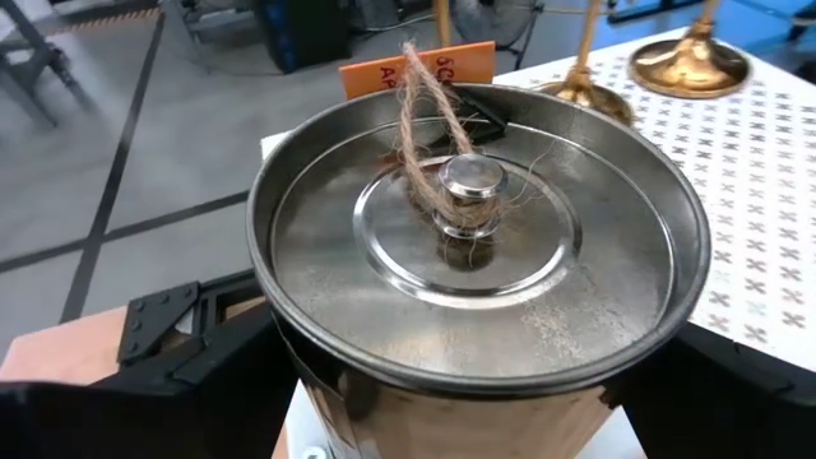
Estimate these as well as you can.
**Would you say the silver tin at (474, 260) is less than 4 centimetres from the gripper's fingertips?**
Yep

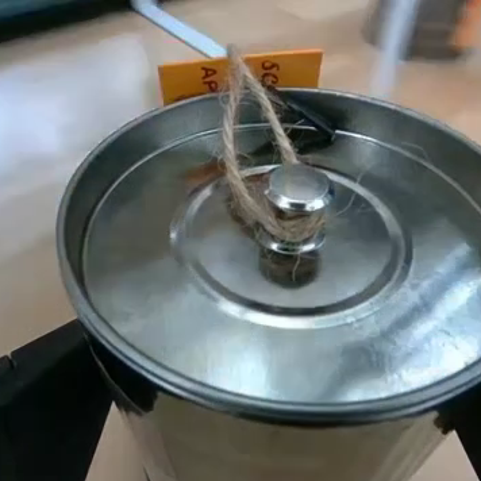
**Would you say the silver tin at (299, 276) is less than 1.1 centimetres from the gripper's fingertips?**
Nope

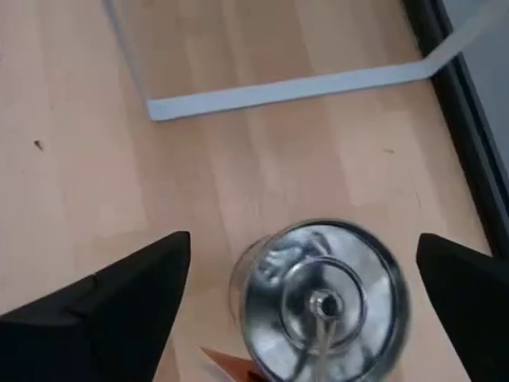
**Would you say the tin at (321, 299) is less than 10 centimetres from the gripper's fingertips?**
Yep

